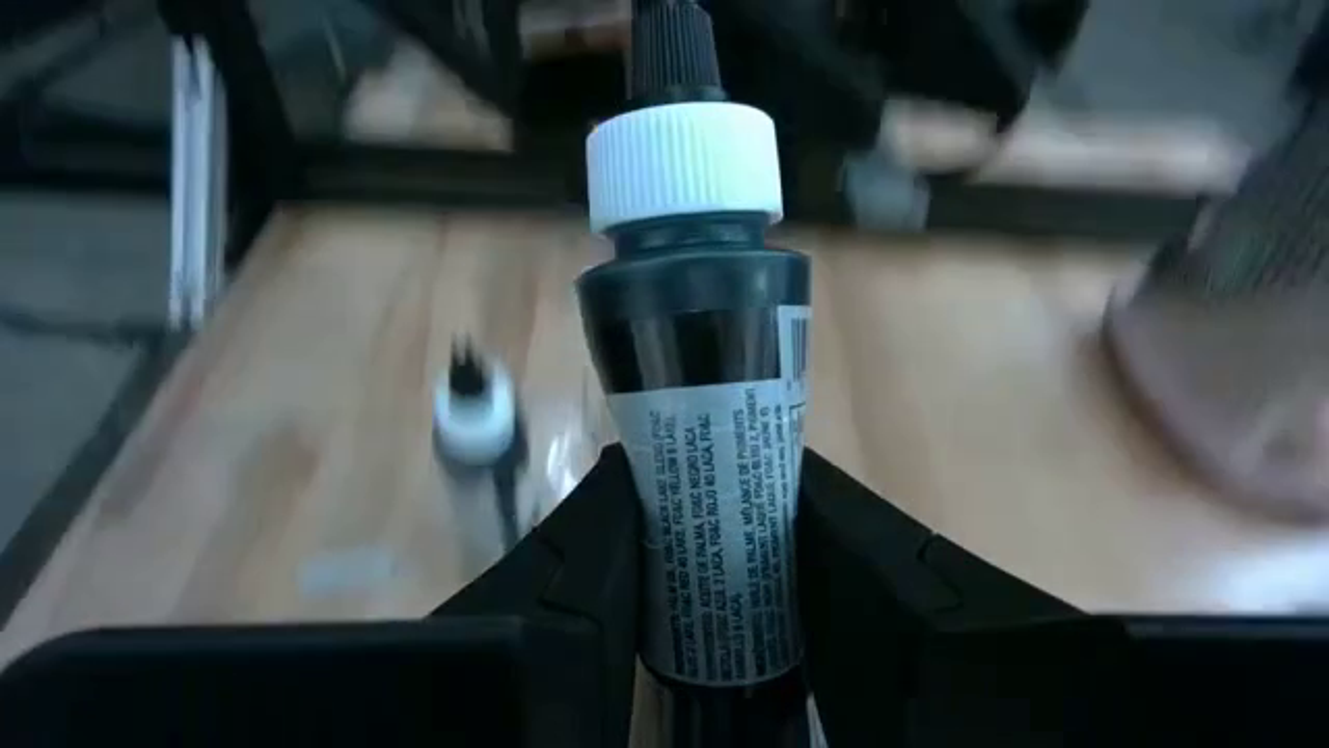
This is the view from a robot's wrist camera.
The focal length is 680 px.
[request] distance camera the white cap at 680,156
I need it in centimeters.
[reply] 8.5 centimeters
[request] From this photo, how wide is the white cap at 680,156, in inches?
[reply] 0.6 inches
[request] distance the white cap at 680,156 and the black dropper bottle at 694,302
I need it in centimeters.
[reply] 1.9 centimeters
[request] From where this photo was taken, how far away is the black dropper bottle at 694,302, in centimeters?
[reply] 8.2 centimeters
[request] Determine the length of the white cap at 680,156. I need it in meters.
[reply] 0.026 meters
